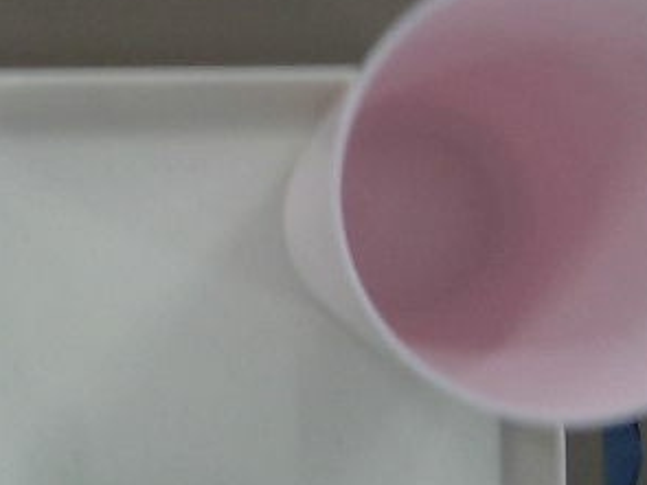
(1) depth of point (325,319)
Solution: 24.0 cm
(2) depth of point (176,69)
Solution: 23.7 cm
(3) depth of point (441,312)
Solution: 24.1 cm
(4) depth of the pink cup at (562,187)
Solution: 23.0 cm
